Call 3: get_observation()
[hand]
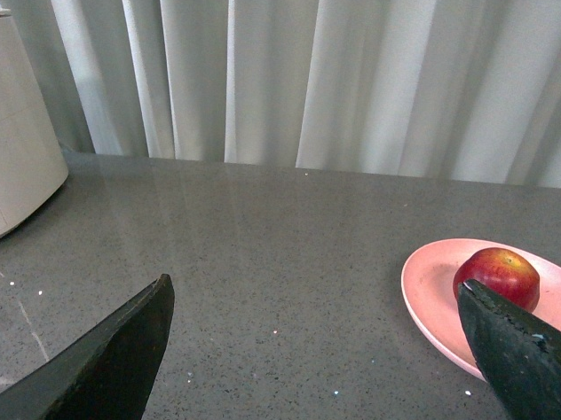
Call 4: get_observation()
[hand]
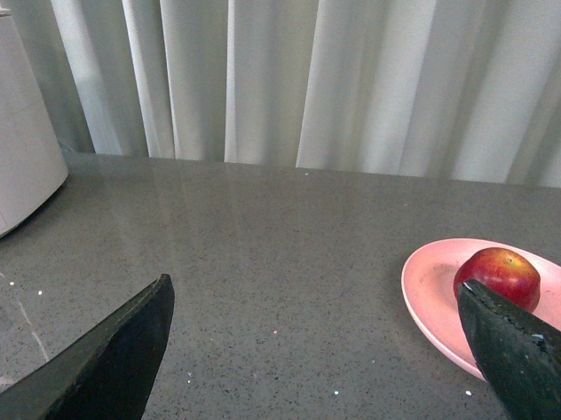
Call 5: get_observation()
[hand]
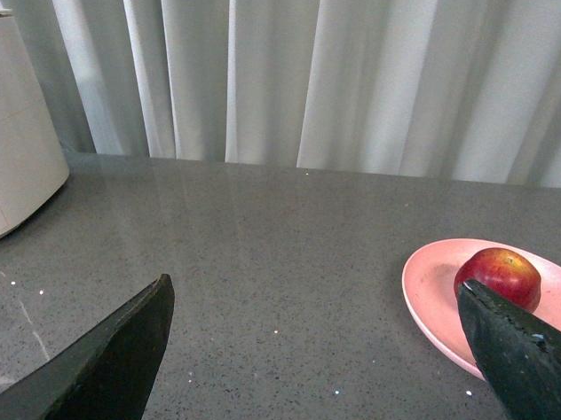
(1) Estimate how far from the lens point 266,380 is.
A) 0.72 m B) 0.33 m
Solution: B
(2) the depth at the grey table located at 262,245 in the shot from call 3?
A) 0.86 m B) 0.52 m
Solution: B
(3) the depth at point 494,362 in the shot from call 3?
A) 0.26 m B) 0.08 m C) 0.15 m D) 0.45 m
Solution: B
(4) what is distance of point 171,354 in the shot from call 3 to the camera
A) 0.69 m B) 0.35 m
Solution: B
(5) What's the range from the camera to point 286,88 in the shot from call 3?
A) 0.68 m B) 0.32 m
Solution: A
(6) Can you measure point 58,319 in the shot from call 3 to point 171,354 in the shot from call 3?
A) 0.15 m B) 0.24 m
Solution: A
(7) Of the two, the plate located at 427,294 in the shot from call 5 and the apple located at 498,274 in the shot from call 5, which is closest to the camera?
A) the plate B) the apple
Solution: B
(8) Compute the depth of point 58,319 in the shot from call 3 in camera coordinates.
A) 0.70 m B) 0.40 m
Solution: B
